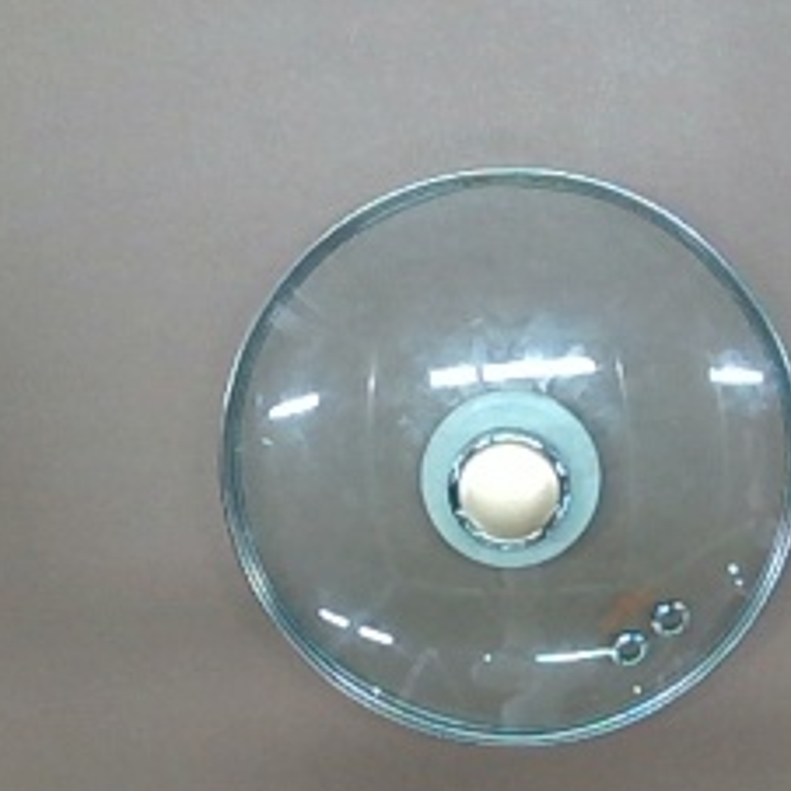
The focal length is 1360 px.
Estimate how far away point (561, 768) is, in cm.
58.3
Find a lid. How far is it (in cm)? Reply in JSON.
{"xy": [512, 467], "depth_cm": 51.2}
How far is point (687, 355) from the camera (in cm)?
55.0
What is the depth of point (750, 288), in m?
0.55
